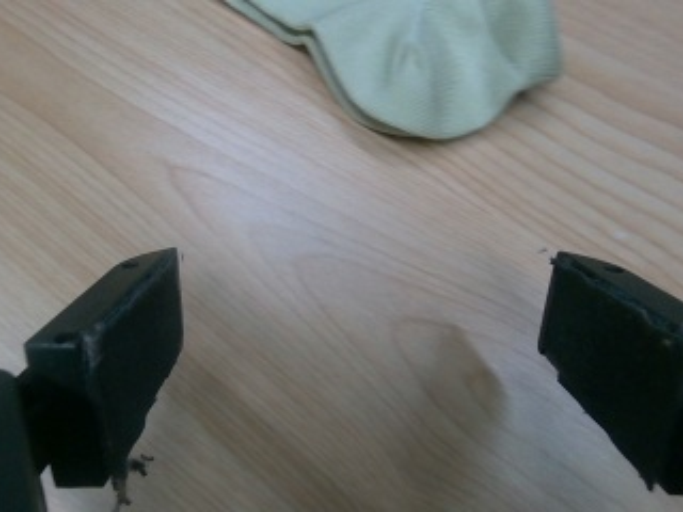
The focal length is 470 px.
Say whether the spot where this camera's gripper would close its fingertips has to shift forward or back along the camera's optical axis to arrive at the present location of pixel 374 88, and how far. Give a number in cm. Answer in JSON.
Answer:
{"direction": "forward", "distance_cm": 2.9}

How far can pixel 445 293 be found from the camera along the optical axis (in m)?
0.123

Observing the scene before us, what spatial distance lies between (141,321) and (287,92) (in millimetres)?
97

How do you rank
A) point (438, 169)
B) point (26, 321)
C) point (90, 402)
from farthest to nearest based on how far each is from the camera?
point (438, 169)
point (26, 321)
point (90, 402)

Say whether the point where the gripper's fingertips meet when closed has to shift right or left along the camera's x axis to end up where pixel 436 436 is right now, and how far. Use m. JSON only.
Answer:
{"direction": "right", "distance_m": 0.019}

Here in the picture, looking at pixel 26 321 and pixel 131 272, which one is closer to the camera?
pixel 131 272

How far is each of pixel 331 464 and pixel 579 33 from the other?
6.76 inches

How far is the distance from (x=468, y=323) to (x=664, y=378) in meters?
0.054

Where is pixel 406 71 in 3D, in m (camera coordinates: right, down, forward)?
(0.021, -0.060, 0.151)

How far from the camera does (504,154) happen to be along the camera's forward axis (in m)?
0.145

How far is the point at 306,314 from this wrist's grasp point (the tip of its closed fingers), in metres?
0.014

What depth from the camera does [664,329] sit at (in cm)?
6.7

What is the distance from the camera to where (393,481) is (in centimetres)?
10.2

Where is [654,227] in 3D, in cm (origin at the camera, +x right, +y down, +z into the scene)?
(9.1, -0.8, 14.0)

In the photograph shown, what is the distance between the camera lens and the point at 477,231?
13.2 cm

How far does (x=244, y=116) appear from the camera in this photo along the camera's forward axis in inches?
5.53

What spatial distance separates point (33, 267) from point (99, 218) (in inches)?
0.79

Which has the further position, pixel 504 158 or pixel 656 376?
pixel 504 158

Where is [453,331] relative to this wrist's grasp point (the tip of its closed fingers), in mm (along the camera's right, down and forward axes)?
(26, 13, 6)

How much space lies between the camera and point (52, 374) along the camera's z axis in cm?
5.9

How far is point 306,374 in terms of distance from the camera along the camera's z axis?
109 millimetres

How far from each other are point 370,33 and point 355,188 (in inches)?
2.26

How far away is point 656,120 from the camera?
15.9 cm

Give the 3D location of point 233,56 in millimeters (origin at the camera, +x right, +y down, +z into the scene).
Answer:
(-36, -66, 151)

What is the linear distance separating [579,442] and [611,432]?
3.7 cm

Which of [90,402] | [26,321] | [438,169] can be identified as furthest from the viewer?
[438,169]
